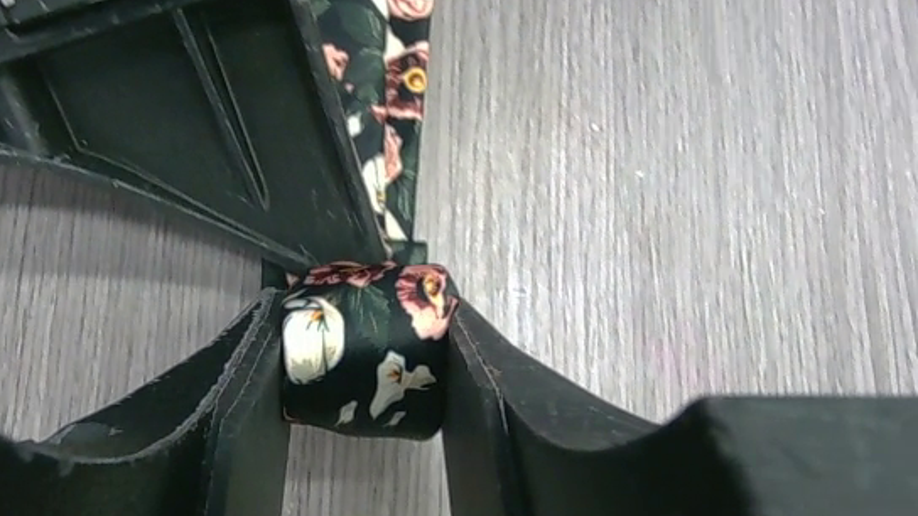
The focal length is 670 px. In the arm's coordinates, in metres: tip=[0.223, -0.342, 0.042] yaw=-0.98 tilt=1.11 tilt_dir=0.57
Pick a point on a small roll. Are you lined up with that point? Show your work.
Small roll: pixel (361, 368)
Where the gripper would land if lowered straight down: (364, 308)
Offset right in the picture ≈ -0.001 m
Offset up in the picture ≈ -0.014 m
Picture right, in the arm's axes = (cos(yaw), sin(yaw)) = (cos(-0.98), sin(-0.98)) = (0.557, -0.830)
Picture up, in the arm's axes = (-sin(yaw), cos(yaw)) = (0.830, 0.557)
Move = offset right · picture right + offset up · picture up = -0.001 · (0.557, -0.830) + (-0.014) · (0.830, 0.557) = (-0.012, -0.007) m
New position = tip + move = (0.223, -0.342) + (-0.012, -0.007) = (0.211, -0.349) m
Distance to move = √((-0.012)² + (-0.007)²) = 0.014 m
Lined up (within 0.02 m)? 0.014 < 0.02, so yes
